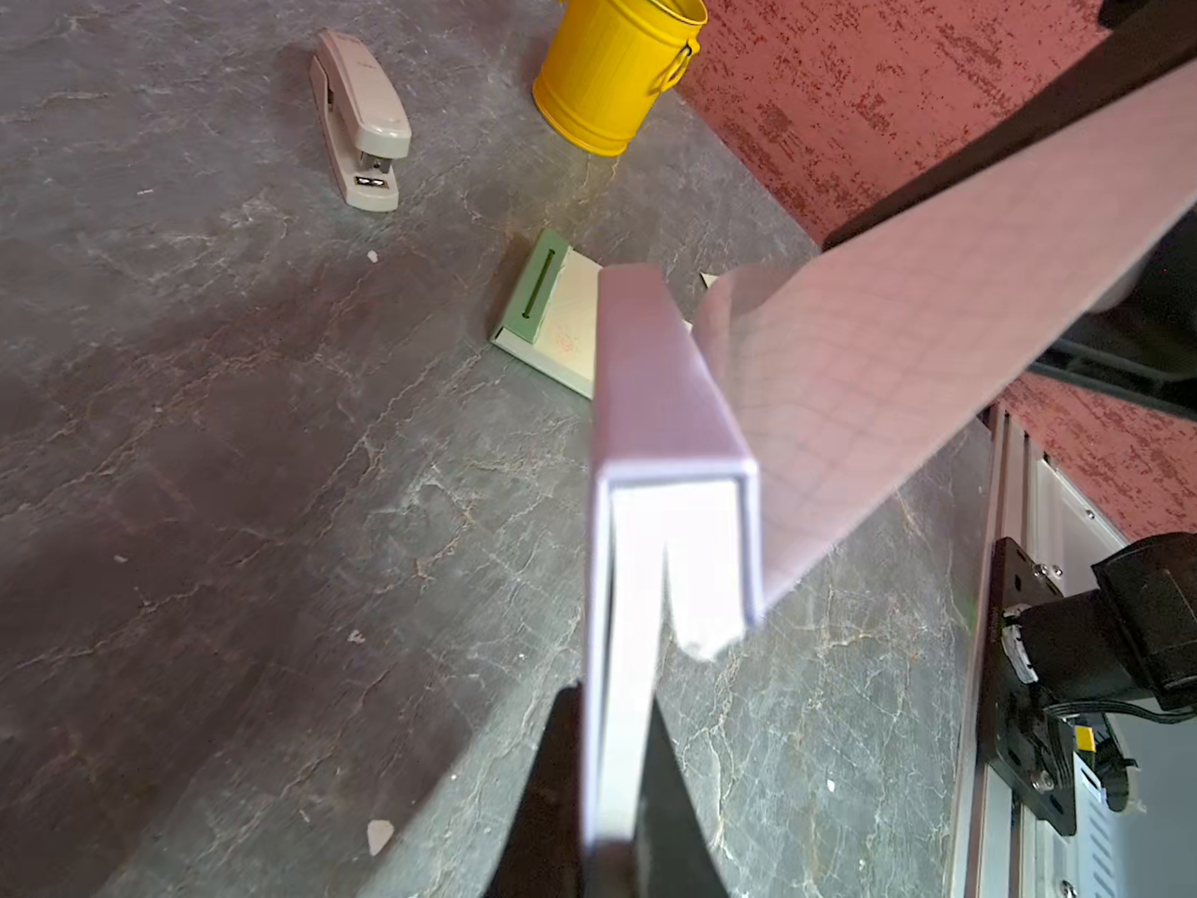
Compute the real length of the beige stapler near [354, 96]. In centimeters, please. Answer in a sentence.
It comes to about 9.8 cm.
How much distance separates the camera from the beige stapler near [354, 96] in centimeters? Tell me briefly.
About 29.3 cm from the camera.
